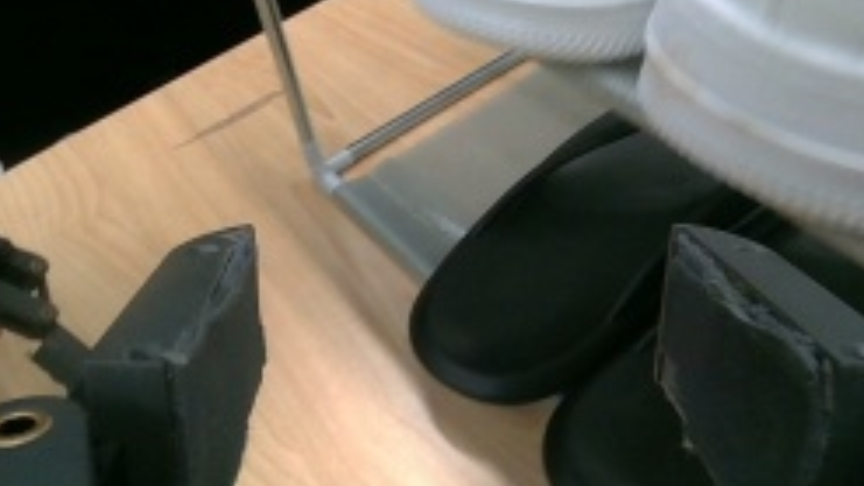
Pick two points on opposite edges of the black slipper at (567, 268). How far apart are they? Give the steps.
True span ≈ 9.3 cm
Endpoints: (496, 205), (638, 330)
Span in pixels = √((638 − 496)² + (330 − 205)²) = 189 px
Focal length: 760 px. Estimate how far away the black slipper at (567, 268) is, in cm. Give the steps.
Depth = focal length × true span ÷ span in pixels = 760 × 9.3 ÷ 189 = 37.4 cm
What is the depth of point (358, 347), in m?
0.388
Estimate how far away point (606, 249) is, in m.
0.358
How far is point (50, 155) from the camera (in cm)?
52.5
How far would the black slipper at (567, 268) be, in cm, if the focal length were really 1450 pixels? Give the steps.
Depth = focal length × true span ÷ span in pixels = 1450 × 9.3 ÷ 189 = 71.3 cm
